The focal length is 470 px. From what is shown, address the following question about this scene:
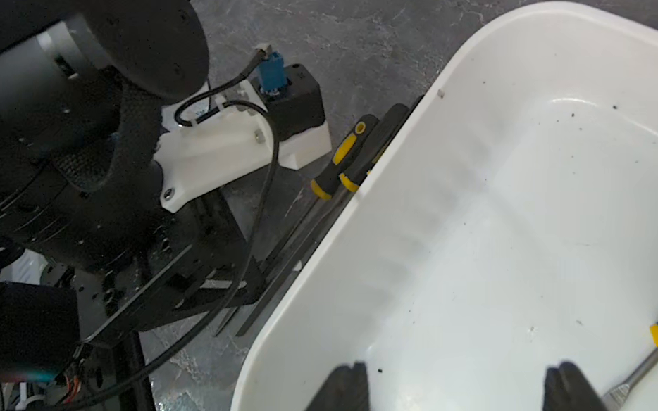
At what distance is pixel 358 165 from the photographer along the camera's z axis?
306 millimetres

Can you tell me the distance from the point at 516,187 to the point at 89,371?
34.7cm

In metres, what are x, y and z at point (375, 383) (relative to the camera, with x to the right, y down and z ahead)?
(0.028, 0.086, 0.271)

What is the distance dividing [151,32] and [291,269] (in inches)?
7.48

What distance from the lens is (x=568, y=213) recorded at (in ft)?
0.714

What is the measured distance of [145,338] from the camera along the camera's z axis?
421 millimetres

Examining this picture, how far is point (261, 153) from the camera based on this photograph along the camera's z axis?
0.269m

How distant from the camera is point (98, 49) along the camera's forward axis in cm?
16.4

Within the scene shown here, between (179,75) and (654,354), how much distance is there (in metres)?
0.212

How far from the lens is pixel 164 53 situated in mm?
181

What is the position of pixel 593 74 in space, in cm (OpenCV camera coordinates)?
(12.8, -5.8, 20.3)

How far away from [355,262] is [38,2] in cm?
15.5

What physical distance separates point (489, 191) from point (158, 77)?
0.537 ft

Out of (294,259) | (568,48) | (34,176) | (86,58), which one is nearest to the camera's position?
(86,58)

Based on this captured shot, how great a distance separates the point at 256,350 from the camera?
0.804ft

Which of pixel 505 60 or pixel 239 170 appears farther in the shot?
pixel 239 170

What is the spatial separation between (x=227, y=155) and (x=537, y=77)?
164 millimetres

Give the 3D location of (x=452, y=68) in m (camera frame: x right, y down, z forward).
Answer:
(0.058, -0.060, 0.211)

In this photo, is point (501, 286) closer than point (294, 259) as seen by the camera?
Yes

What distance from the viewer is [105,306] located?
0.259m

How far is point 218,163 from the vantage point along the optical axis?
10.34 inches

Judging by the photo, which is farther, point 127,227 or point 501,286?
point 127,227

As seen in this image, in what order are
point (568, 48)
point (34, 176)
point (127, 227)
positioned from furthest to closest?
point (127, 227), point (34, 176), point (568, 48)
